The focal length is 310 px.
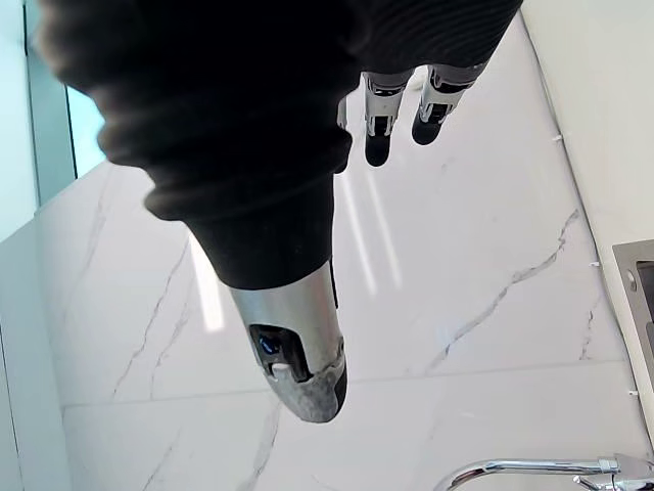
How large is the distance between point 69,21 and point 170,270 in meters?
0.954

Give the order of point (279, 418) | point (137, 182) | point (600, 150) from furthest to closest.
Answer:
1. point (137, 182)
2. point (279, 418)
3. point (600, 150)

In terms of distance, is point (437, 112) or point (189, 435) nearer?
point (437, 112)

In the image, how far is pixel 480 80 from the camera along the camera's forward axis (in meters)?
0.572

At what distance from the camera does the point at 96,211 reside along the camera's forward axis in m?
1.085

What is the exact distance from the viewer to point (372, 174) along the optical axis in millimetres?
662

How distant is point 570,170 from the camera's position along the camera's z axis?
0.486m

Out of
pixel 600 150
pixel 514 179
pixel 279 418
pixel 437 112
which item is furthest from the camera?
pixel 279 418

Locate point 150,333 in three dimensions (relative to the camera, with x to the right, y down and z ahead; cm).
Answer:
(-50.8, 23.1, 92.4)

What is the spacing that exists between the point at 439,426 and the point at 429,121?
22.92 inches

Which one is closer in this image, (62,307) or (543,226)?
(543,226)

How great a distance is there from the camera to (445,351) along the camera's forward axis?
57.4 cm

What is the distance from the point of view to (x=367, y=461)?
63.1 cm

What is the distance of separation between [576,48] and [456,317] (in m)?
0.434

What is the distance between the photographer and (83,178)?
112.9 centimetres

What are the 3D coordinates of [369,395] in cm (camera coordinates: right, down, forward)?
(10.0, 28.5, 63.6)

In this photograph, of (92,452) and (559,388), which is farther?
(92,452)

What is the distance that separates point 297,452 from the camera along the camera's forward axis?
27.76 inches

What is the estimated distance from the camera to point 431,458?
0.576m

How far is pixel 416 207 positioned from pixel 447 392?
353 millimetres

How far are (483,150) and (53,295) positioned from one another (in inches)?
60.40

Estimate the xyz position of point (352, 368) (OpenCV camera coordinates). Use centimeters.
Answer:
(6.7, 23.7, 65.6)

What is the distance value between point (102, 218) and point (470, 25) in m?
1.273
